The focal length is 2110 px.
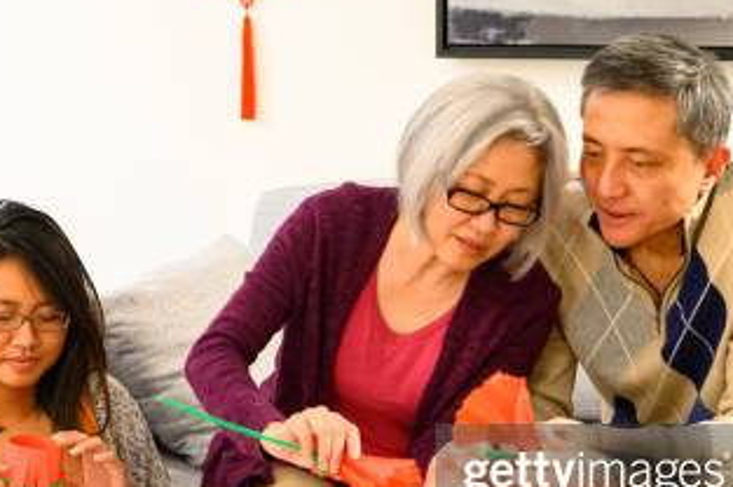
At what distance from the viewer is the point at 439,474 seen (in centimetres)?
265

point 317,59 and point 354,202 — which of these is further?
point 317,59

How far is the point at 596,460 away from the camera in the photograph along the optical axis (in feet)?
8.77

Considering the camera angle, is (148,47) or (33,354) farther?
(148,47)

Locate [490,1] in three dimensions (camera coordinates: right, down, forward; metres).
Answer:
(0.22, -0.43, 3.80)

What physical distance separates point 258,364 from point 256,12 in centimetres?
81

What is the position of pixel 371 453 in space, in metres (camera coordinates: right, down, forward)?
(0.01, 0.28, 2.83)

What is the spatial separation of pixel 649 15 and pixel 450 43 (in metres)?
0.38

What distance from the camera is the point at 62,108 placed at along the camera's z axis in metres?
4.22

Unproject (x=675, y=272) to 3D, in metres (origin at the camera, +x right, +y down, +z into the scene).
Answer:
(0.41, 0.04, 2.78)

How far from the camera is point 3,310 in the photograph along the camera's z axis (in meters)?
2.80

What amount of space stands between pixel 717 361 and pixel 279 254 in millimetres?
607

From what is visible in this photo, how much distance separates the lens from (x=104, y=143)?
13.8ft

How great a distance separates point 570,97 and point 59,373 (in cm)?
126

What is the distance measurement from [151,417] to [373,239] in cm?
80

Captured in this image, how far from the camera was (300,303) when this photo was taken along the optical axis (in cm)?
288

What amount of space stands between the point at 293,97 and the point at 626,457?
1.41 metres

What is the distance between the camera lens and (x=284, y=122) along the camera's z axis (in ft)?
13.2

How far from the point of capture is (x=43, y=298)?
283cm

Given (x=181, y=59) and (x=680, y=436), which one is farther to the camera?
(x=181, y=59)

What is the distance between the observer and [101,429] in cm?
294
